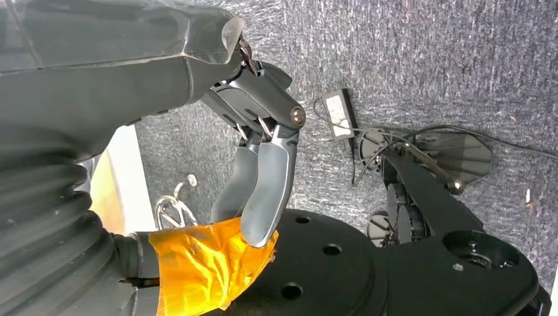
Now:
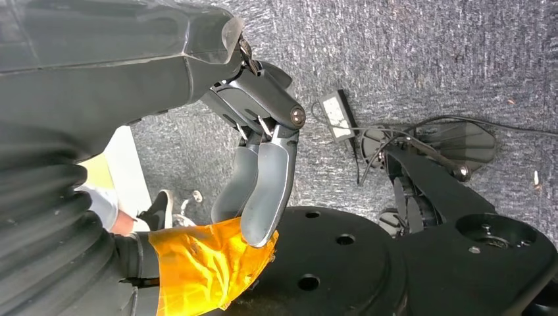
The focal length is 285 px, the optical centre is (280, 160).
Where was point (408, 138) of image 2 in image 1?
[406, 144]
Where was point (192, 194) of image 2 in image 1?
[187, 177]
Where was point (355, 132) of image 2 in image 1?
[354, 133]
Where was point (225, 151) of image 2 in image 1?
[223, 138]
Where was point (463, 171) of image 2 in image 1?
[457, 184]
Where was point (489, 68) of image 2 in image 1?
[495, 83]
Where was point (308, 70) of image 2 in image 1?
[315, 65]
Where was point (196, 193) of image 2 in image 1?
[191, 177]
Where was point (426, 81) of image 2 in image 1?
[430, 89]
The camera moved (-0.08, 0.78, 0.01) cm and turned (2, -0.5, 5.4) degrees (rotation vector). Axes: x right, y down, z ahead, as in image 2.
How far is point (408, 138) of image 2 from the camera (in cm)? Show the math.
In image 1: (406, 144)
Lens distortion: small
With the camera's turn undone = (406, 144) rotated by (-2, 0.5, -5.4) degrees = (407, 142)
Parallax in y = 142 - 138 = 4 px, too small to triangulate
Depth: about 55.5 cm
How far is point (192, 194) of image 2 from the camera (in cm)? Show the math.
In image 1: (187, 177)
Lens distortion: small
With the camera's turn undone = (187, 177) rotated by (-2, 0.5, -5.4) degrees = (192, 196)
Parallax in y = 196 - 194 = 2 px, too small to triangulate
Depth: about 120.6 cm
